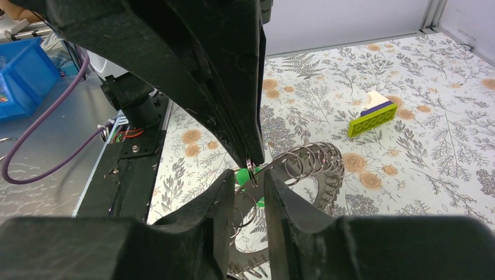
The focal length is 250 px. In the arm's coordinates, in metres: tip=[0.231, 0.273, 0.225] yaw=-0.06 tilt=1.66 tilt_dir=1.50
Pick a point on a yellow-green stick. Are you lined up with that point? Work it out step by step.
Yellow-green stick: at (373, 116)
Going straight down, the gripper lands at: (248, 173)
Offset right in the image ≈ 0.193 m
Offset up in the image ≈ 0.247 m
Image right, in the arm's axes = (cos(yaw), sin(yaw)) = (cos(-0.06), sin(-0.06)) = (0.998, -0.060)
Image up, in the arm's axes = (-sin(yaw), cos(yaw)) = (0.060, 0.998)
Move = offset right × image right + offset up × image up = 0.193 × (0.998, -0.060) + 0.247 × (0.060, 0.998) = (0.207, 0.235) m
New position = tip + move = (0.231, 0.273) + (0.207, 0.235) = (0.438, 0.508) m
Distance to move = √(0.207² + 0.235²) = 0.313 m
Lined up (within 0.02 m)? 0.313 ≥ 0.02, so no
